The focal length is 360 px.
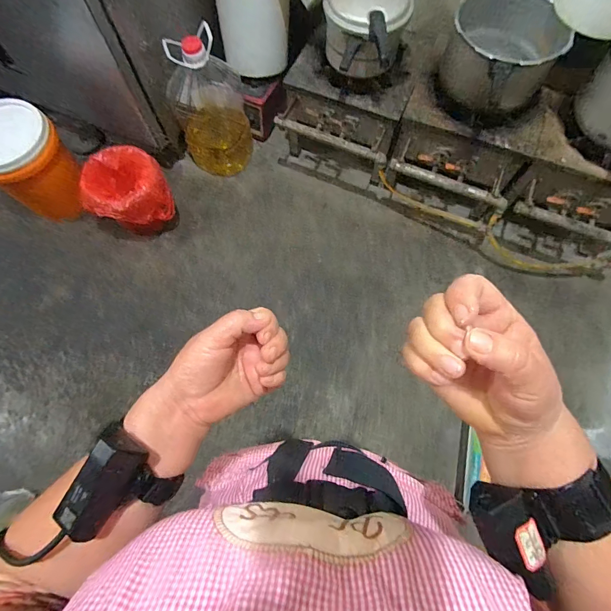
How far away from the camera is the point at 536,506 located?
0.245 metres

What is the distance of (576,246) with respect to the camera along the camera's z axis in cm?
148.3

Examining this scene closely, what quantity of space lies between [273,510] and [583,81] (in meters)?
1.506

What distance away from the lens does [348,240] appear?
153.6 cm

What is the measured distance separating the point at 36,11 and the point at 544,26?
179.7 cm

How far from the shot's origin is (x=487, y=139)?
1228mm

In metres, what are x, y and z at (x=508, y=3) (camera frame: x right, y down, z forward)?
(0.642, -0.954, 1.130)

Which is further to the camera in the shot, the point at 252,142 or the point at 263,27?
the point at 252,142

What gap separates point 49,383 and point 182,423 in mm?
1374

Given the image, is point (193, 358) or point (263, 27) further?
point (263, 27)

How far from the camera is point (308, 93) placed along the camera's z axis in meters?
1.362

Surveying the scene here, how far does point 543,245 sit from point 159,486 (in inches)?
67.62

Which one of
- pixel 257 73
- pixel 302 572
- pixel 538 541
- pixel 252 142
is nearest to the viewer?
pixel 302 572

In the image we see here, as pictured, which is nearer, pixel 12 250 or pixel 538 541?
pixel 538 541

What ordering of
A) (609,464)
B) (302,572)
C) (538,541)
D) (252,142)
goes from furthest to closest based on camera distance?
(252,142), (609,464), (538,541), (302,572)

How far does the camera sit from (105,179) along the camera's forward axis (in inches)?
55.48

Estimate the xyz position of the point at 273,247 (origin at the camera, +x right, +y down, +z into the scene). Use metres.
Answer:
(-0.136, -0.246, 1.520)

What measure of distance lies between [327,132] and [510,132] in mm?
625

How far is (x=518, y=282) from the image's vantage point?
4.733ft

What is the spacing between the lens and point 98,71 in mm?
1612

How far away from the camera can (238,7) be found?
1266 mm

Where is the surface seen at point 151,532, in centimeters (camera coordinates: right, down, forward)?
(-10.8, 16.0, 25.3)

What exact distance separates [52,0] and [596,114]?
76.39 inches
